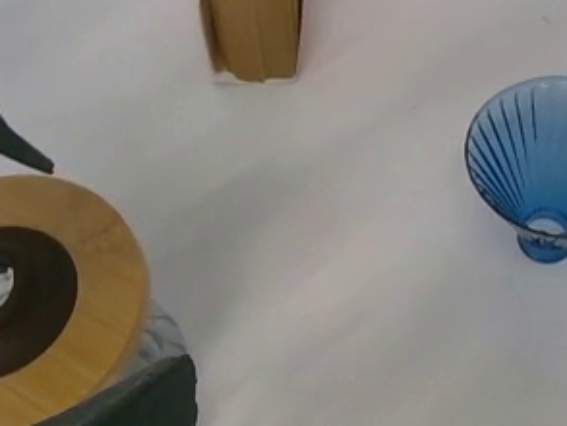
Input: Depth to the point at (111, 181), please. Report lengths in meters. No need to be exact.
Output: 0.48 meters.
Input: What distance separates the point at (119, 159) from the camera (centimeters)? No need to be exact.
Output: 49 centimeters.
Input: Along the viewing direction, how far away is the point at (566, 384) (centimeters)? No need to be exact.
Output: 36 centimeters.
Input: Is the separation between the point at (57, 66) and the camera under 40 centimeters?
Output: No.
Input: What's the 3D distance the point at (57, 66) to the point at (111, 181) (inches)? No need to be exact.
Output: 4 inches.
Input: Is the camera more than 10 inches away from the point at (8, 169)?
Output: Yes.
